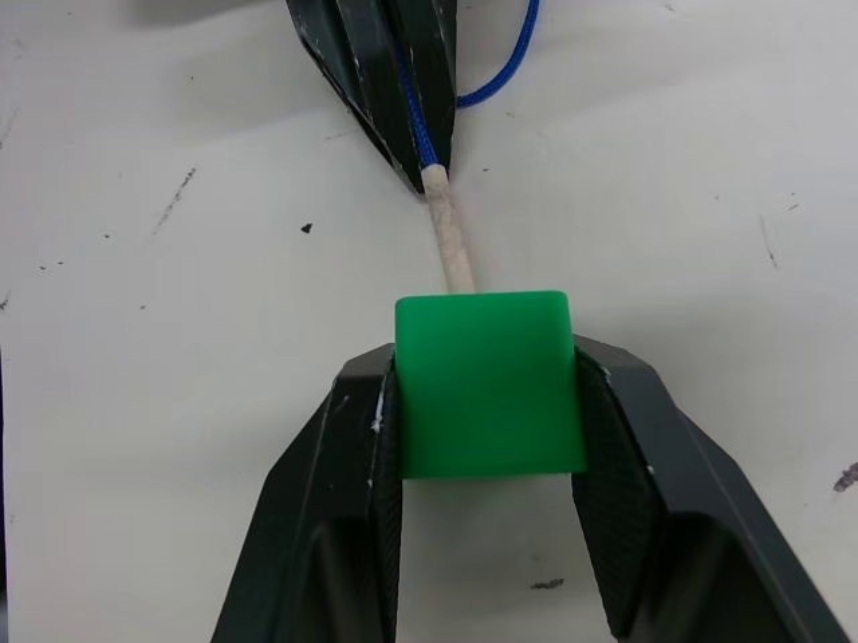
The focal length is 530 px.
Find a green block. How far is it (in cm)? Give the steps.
Position in the image: (489, 382)
Opposite edges: (484, 294), (494, 476)
Apparent span = √((494 - 484)² + (476 - 294)²) = 182 px
Physical span ≈ 2.8 cm
Distance = focal length · physical span / apparent span = 530 · 2.8 / 182 = 8.2 cm
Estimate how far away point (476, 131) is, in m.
0.120
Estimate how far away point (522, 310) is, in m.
0.082
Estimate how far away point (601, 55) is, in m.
0.126
